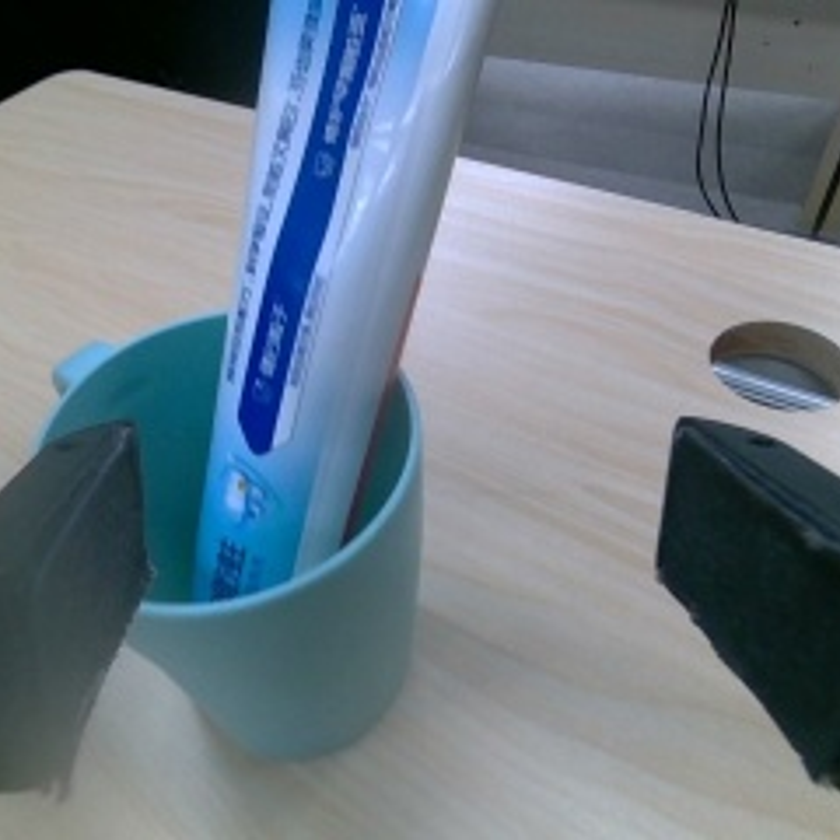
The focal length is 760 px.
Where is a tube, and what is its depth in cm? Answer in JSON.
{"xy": [369, 61], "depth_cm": 13.6}
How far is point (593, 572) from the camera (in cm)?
24.4
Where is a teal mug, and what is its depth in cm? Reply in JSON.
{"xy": [288, 656], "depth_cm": 15.6}
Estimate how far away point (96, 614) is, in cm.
8.1
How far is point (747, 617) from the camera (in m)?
0.083
